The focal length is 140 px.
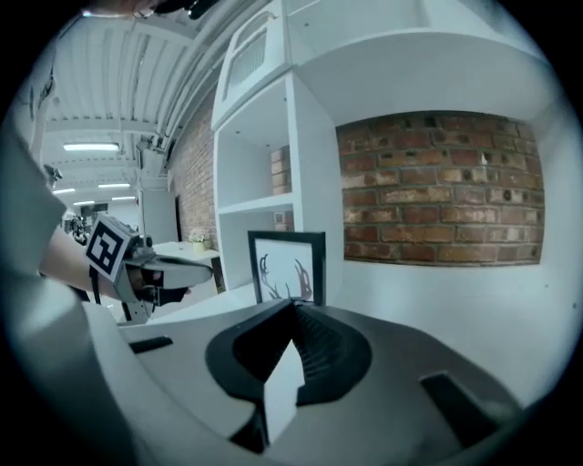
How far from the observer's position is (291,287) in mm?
214

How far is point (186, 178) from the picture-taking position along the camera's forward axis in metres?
1.51

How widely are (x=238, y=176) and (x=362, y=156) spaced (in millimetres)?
410

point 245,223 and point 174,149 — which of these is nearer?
point 245,223

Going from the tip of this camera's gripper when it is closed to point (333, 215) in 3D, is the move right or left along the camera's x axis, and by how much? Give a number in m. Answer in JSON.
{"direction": "right", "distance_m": 0.106}

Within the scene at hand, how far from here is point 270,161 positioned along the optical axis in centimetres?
50.6

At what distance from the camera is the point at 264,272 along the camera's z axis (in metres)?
0.25

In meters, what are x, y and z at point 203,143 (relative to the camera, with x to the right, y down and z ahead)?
(-0.884, -0.873, 1.119)

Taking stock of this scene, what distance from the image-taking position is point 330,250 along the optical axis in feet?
0.95

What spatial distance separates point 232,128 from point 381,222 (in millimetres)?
533

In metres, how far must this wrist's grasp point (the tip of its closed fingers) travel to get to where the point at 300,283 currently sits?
0.10

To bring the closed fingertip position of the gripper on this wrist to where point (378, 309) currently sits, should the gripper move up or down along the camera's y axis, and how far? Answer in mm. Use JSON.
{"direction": "down", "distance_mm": 137}

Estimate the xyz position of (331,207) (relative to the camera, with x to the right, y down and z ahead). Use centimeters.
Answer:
(8.8, -4.9, 29.4)

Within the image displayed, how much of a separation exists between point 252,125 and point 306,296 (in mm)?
435

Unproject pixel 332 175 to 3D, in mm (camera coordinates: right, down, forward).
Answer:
(100, -130, 309)

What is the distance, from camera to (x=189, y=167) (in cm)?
139.8

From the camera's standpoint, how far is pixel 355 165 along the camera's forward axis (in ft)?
1.36

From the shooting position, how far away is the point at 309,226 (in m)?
0.21

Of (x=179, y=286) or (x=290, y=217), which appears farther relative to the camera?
(x=290, y=217)

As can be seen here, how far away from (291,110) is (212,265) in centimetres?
118.5

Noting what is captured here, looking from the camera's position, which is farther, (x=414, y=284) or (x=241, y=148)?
(x=241, y=148)

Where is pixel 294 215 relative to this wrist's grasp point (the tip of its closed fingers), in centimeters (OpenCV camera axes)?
(1.2, -7.4, 9.8)

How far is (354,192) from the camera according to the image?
1.415 ft

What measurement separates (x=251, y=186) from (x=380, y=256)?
0.49 metres

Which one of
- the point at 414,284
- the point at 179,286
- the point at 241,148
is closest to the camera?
the point at 179,286

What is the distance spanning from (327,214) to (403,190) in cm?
28.8

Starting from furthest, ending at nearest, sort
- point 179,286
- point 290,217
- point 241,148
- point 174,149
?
point 174,149 → point 290,217 → point 241,148 → point 179,286
